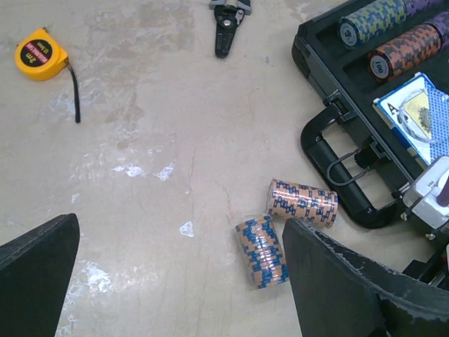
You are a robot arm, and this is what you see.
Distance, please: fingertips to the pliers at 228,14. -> About 41.1 centimetres.
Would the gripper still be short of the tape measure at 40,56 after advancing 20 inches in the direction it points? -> No.
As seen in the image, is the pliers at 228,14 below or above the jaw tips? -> Above.
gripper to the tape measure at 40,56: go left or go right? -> Left.
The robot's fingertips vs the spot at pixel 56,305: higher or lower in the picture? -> Higher.
